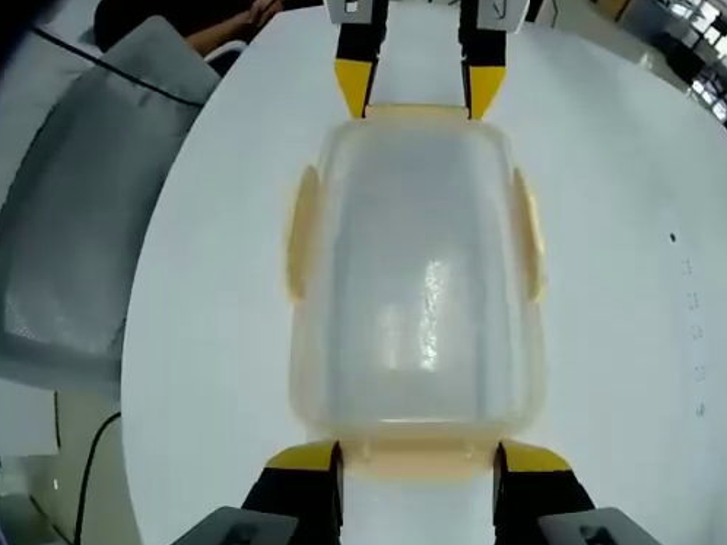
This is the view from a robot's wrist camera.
the spot at pixel (x=520, y=452) depth value = 3.2 in
viewer distance to the spot at pixel (x=651, y=219) = 9.1 in
lens-to-spot at pixel (x=584, y=174) distance = 10.0 in
